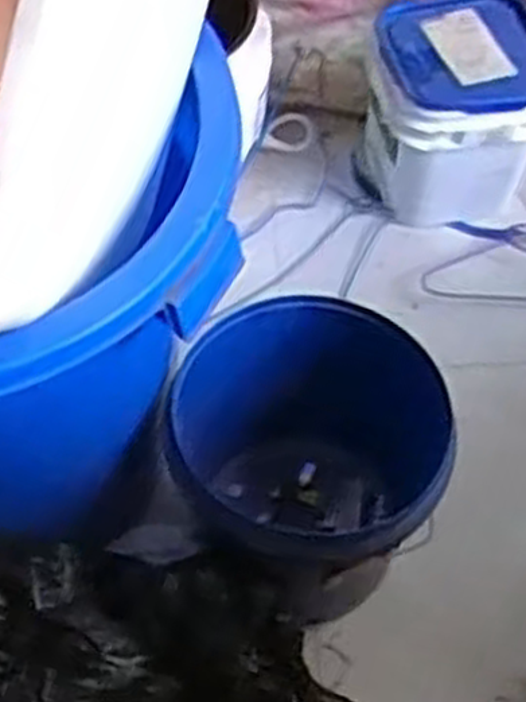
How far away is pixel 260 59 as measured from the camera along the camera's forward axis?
1.440m

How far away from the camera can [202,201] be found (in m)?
0.770

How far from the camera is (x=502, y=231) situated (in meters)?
1.440

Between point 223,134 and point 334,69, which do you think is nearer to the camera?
point 223,134

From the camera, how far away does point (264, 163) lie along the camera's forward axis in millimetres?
1483

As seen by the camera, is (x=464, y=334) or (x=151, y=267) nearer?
(x=151, y=267)

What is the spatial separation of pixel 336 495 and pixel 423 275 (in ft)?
1.216

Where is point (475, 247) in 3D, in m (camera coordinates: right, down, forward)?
(0.290, -0.139, 1.421)

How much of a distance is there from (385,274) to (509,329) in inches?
7.11

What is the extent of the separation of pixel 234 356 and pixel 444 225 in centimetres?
51.9

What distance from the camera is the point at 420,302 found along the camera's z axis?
138.1 centimetres

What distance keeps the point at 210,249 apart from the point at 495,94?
681mm

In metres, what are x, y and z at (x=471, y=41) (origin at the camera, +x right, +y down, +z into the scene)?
(0.260, -0.381, 1.324)

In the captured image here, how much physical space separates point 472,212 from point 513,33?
242 millimetres

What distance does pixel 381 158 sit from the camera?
1.389 meters

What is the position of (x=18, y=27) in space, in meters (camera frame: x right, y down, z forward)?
(-0.126, -0.165, 0.556)

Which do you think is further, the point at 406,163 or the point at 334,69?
the point at 334,69

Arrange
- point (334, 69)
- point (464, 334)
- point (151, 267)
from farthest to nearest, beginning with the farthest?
point (334, 69)
point (464, 334)
point (151, 267)

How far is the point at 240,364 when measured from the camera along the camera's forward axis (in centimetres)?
103.3

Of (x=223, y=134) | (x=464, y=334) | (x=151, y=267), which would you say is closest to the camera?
(x=151, y=267)

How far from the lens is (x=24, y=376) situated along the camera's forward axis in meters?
0.694

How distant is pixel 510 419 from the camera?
53.33 inches

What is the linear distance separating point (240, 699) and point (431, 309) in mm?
693
